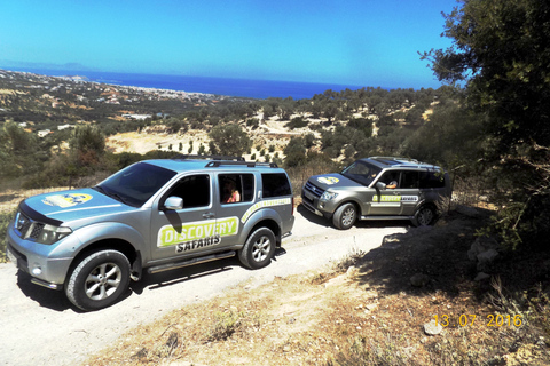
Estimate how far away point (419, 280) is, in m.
4.957
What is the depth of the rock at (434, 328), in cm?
371.5
